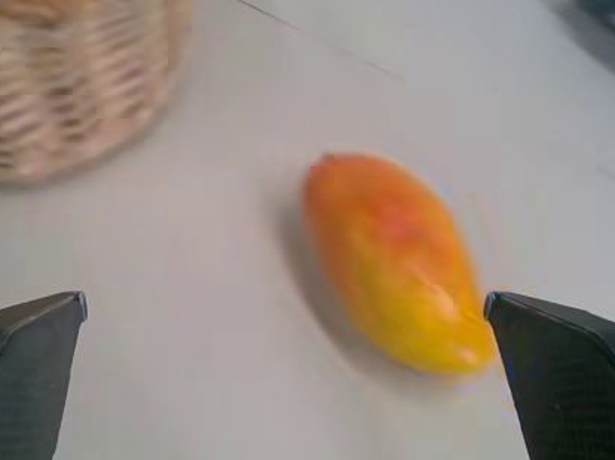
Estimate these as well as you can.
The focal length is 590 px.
The estimated length of the yellow-orange-red mango seen at column 392, row 253 is 96 millimetres.
The real-world width of the yellow-orange-red mango seen at column 392, row 253 is close to 53 millimetres.
Along the camera's viewing axis, the yellow-orange-red mango seen at column 392, row 253 is 222 millimetres out.
